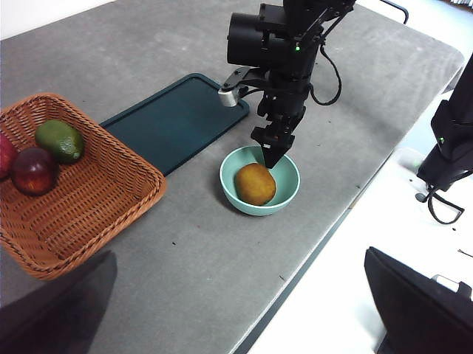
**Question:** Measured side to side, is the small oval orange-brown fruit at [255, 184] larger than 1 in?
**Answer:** Yes

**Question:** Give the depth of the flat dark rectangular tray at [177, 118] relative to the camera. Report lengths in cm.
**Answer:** Somewhere near 62.8 cm.

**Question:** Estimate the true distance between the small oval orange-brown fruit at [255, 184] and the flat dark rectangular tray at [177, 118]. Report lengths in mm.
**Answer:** 224 mm

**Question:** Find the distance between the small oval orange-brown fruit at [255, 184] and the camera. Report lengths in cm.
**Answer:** Looks like 50.2 cm.

